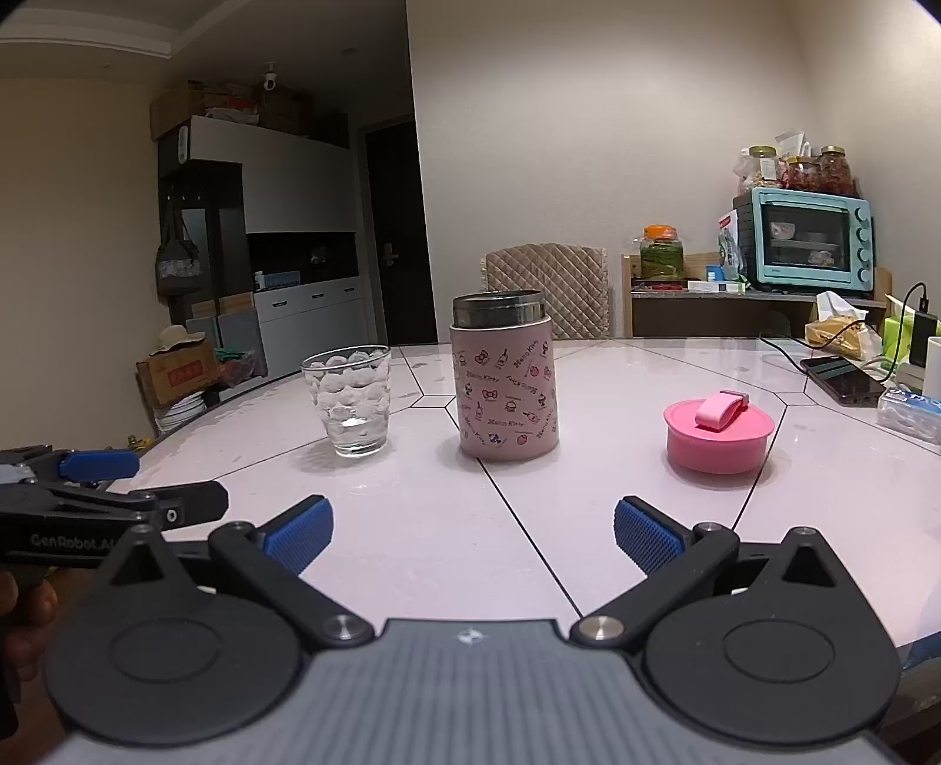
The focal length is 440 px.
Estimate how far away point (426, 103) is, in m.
1.46
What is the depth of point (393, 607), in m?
0.20
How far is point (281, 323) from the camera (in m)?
2.47
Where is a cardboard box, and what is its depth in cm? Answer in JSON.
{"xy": [180, 371], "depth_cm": 185.4}
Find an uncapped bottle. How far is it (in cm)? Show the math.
Pixel: (504, 377)
Opposite edges: (454, 379), (555, 373)
Size in pixels = √((555 - 454)² + (379 - 373)²) = 101 px
True size ≈ 8.2 cm
Depth = focal length · true size / size in pixels = 440 · 8.2 / 101 = 35.7 cm
